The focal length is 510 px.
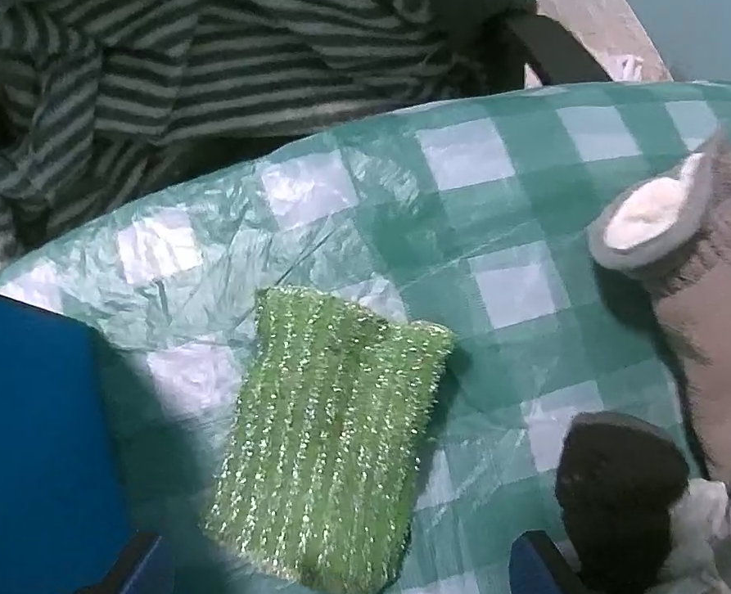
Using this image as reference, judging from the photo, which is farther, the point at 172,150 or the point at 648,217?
the point at 172,150

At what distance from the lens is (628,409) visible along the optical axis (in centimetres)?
18.5

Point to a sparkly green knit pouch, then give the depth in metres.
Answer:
(335, 446), 0.169 metres

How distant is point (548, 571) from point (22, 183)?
0.403m

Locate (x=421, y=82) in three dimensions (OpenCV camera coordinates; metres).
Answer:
(0.051, -0.196, 0.424)

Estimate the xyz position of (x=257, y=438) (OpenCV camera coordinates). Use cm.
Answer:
(-3.9, 5.1, 17.3)

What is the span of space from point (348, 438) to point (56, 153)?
1.067 ft

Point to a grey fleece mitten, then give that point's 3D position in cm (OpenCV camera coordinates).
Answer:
(728, 315), at (12.7, -0.1, 14.3)

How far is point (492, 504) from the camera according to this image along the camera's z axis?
0.177m

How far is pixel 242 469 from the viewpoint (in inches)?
6.77

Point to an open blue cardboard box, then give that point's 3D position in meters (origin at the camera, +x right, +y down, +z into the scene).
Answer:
(7, 470), at (-0.104, 0.045, 0.112)

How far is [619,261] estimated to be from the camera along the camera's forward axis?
0.161 metres

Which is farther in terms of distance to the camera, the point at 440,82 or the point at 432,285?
the point at 440,82

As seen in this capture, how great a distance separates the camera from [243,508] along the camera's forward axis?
16.8 centimetres

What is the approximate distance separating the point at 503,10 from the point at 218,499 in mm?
373

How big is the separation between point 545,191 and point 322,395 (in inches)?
5.06

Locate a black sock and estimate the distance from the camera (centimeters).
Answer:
(621, 495), 14.5 centimeters

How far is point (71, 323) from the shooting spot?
18.1 cm

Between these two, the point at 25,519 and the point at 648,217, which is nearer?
the point at 25,519

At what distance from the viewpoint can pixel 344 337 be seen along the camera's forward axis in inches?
7.10

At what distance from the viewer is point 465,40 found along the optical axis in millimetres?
366
